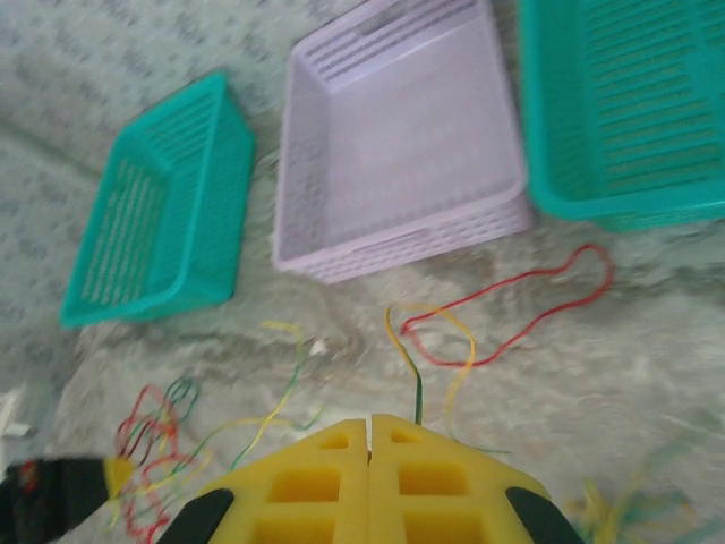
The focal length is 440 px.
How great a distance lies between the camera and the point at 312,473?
72 mm

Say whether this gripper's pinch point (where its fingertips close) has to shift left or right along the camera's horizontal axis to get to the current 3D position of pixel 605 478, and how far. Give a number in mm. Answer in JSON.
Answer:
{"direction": "right", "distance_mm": 170}

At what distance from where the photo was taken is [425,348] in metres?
0.420

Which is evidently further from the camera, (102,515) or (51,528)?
(102,515)

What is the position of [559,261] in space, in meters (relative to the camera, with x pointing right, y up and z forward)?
(0.170, 0.010, 0.384)

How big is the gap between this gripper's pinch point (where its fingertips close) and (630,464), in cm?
29.9

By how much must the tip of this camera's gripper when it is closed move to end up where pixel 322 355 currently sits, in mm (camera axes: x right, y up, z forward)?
(-46, -54, 387)

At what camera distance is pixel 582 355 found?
0.348 m

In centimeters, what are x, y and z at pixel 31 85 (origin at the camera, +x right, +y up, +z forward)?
(-52.7, 29.6, 69.4)

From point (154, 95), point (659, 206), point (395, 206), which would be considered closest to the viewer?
point (659, 206)

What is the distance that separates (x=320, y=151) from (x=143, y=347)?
0.391m

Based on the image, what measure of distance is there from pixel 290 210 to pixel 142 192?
0.384m

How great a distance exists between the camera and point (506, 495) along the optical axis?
0.201 feet

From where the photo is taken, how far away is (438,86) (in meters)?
0.533

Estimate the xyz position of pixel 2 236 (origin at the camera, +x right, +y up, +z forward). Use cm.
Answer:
(-61.4, 6.2, 74.4)

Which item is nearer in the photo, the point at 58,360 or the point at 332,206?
the point at 332,206

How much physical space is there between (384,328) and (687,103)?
333 millimetres

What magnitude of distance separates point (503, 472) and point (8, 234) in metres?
0.938

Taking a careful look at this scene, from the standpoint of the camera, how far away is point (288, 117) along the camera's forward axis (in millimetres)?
538

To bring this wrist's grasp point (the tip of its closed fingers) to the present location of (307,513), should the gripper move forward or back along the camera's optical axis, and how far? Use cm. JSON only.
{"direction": "back", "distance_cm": 3.4}

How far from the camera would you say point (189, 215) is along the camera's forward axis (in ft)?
2.352

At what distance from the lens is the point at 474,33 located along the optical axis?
53.3cm

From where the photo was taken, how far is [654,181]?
0.363 metres

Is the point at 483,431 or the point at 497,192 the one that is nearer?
the point at 483,431

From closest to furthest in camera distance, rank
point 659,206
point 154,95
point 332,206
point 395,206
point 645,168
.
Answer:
1. point 659,206
2. point 645,168
3. point 395,206
4. point 332,206
5. point 154,95

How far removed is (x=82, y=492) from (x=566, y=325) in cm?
42.1

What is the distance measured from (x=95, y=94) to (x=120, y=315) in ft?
1.322
